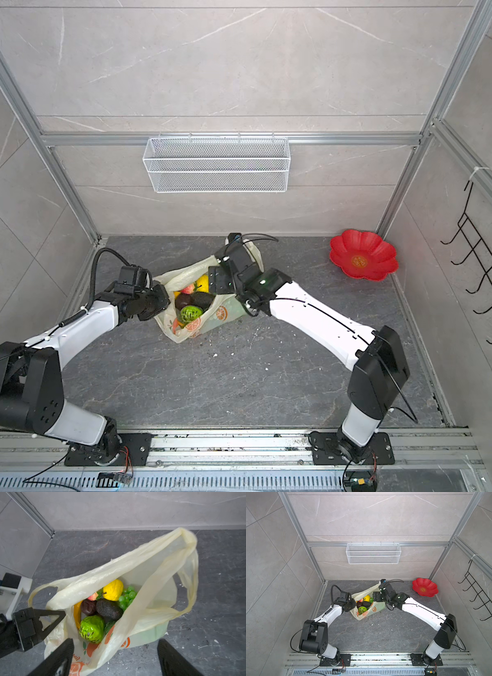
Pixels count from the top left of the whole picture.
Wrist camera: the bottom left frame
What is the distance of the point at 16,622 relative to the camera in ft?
0.561

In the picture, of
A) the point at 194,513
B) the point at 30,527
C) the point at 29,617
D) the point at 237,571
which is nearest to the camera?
the point at 29,617

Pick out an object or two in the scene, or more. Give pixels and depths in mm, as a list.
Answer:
- yellow knobbly fruit [113,591]: 299 mm

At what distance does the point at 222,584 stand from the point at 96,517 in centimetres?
52.2

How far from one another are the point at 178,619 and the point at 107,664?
0.234 meters

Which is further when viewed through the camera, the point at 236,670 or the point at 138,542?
the point at 138,542

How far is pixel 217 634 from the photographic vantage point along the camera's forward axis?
27.4 cm

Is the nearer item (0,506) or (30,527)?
(0,506)

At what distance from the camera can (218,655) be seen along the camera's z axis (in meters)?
0.259

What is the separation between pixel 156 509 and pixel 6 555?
26.25 inches

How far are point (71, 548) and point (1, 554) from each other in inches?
11.49

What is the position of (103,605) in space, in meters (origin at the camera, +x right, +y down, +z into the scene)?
(-0.059, 0.060, 0.299)

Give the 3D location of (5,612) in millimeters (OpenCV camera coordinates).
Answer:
(-229, 51, 186)

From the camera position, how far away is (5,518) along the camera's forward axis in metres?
0.414

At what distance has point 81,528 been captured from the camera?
52.4 centimetres

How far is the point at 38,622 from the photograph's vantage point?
0.660ft

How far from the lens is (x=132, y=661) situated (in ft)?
0.928

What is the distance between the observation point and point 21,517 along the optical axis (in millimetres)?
467
